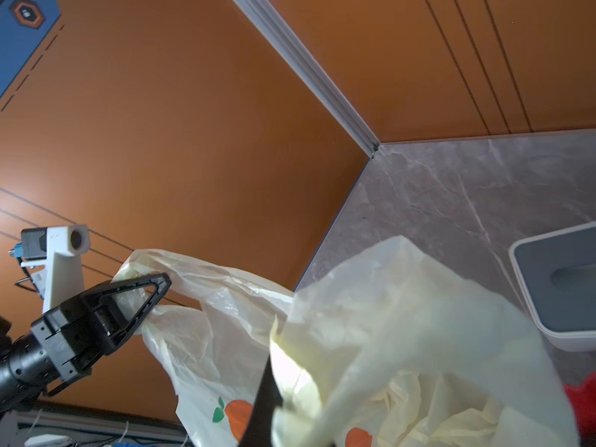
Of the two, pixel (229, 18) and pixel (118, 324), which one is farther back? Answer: Pixel (229, 18).
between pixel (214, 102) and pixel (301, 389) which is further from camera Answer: Pixel (214, 102).
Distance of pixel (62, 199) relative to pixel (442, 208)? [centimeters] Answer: Approximately 80.7 centimeters.
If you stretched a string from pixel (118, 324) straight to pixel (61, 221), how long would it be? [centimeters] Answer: Approximately 41.4 centimeters.
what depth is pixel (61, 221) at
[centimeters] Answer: Approximately 51.7 centimeters.
